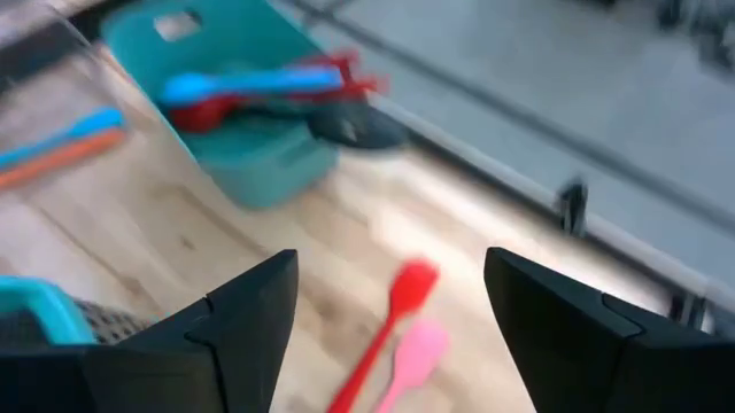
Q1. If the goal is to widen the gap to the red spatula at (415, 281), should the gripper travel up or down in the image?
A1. Up.

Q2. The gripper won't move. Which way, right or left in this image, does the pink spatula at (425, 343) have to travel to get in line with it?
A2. Left.

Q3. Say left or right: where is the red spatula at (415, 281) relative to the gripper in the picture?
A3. Right.

